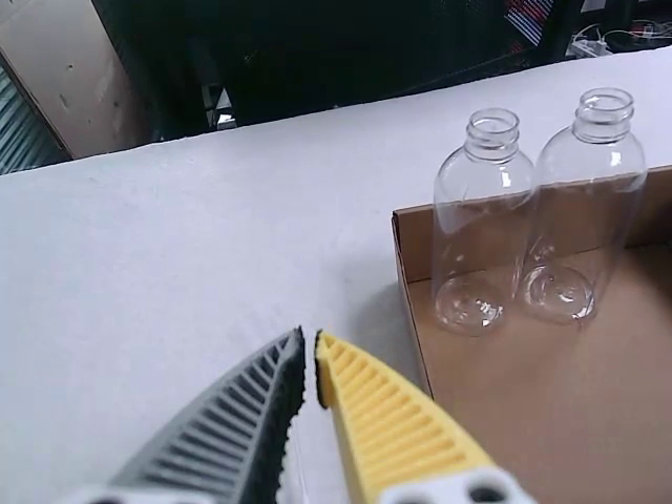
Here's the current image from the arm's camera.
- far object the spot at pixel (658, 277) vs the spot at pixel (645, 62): The spot at pixel (645, 62).
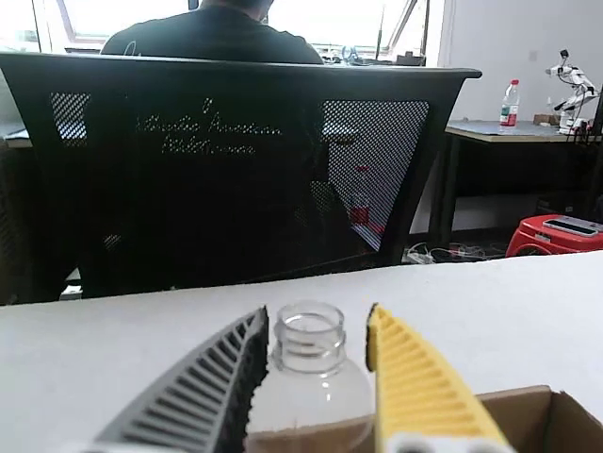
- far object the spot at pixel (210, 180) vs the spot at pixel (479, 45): The spot at pixel (479, 45).
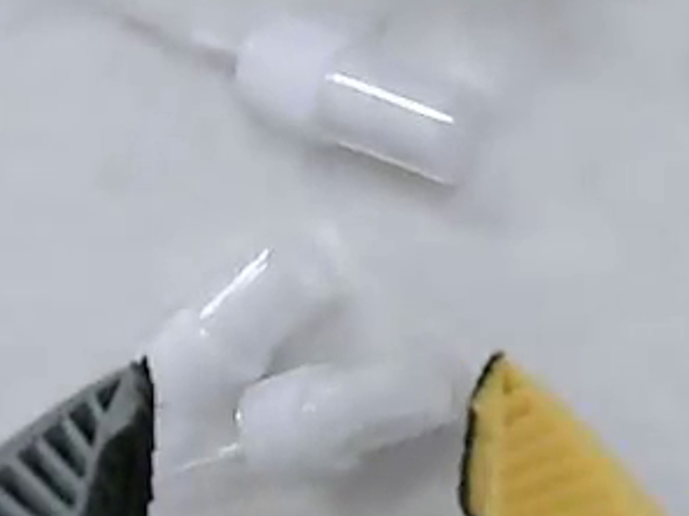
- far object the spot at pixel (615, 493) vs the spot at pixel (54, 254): The spot at pixel (54, 254).
